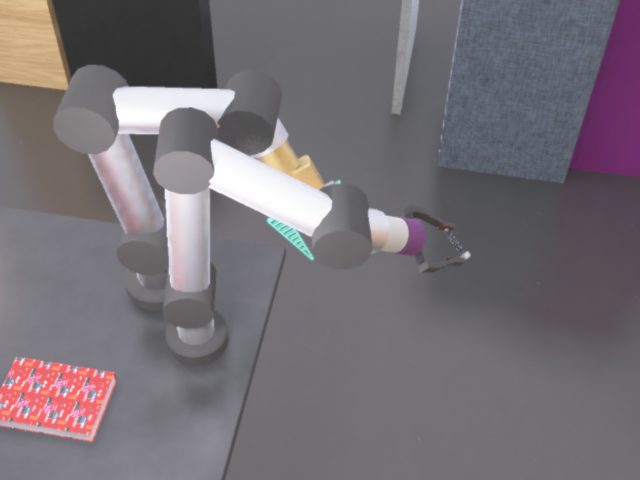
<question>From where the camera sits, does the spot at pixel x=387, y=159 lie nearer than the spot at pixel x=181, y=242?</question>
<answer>no</answer>
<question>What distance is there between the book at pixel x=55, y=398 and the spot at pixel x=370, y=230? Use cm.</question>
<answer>about 69 cm</answer>
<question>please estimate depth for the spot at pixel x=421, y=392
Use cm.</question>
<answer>about 262 cm</answer>
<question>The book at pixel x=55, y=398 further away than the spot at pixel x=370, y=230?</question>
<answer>yes</answer>
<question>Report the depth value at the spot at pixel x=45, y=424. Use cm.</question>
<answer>about 158 cm</answer>
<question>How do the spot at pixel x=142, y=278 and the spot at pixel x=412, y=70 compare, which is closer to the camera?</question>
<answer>the spot at pixel x=142, y=278</answer>
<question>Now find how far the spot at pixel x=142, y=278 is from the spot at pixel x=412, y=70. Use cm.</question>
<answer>about 217 cm</answer>
